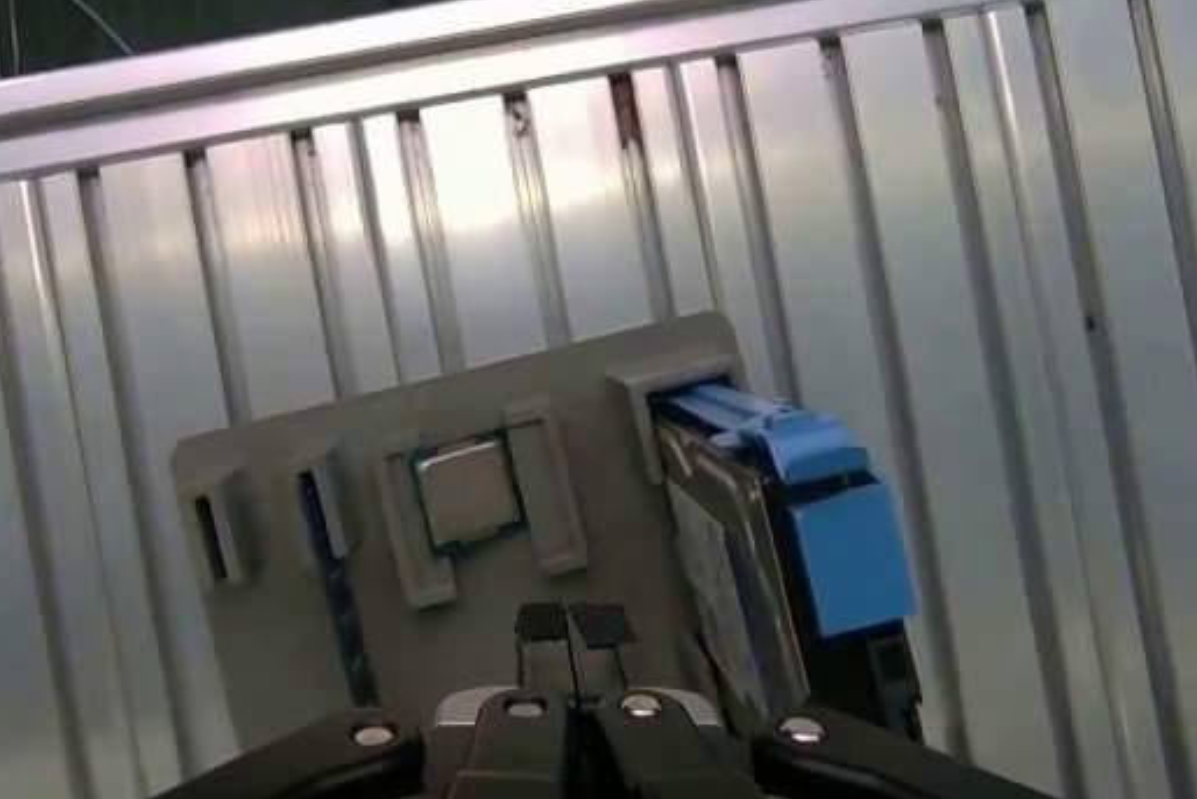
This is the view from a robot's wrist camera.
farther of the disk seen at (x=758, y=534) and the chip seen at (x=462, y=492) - the chip
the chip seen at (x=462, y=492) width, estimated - 0.031 metres
